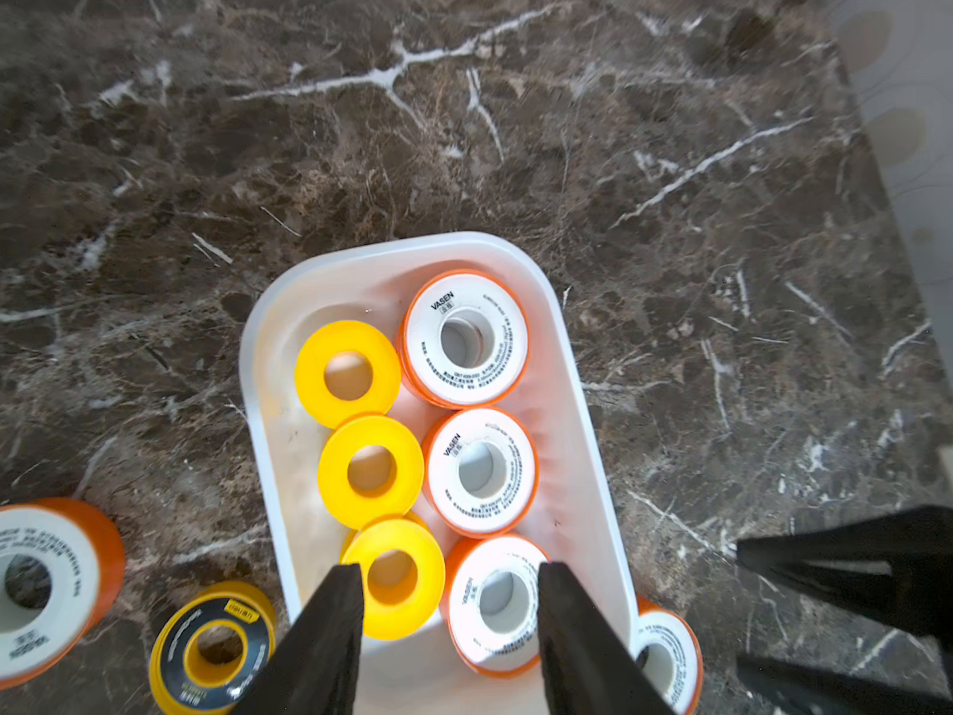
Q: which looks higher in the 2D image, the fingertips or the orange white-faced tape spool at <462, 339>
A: The orange white-faced tape spool at <462, 339>.
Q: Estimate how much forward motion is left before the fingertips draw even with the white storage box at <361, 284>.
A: 15.5 centimeters.
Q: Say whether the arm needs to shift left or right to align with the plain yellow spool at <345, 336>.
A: Left.
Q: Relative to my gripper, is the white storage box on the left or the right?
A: Left.
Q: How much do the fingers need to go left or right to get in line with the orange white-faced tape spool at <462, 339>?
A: Right 0.8 centimeters.
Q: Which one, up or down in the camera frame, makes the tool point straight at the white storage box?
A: Up.
